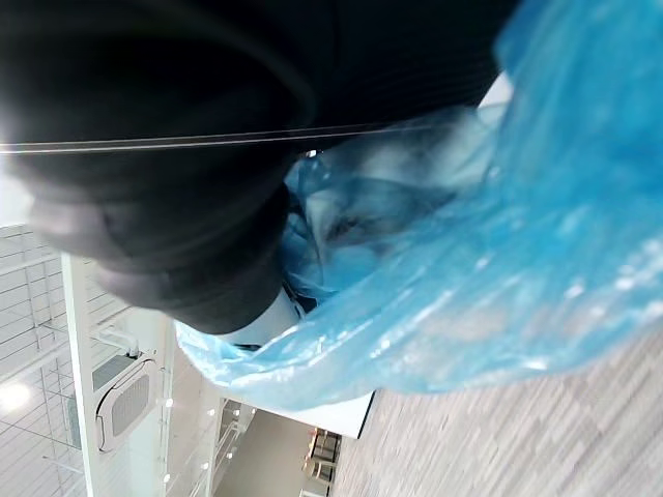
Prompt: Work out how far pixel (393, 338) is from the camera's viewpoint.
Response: around 160 mm

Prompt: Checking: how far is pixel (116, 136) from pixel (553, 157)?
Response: around 197 mm

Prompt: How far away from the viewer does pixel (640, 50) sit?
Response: around 135 mm

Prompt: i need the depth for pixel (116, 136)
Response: around 99 mm

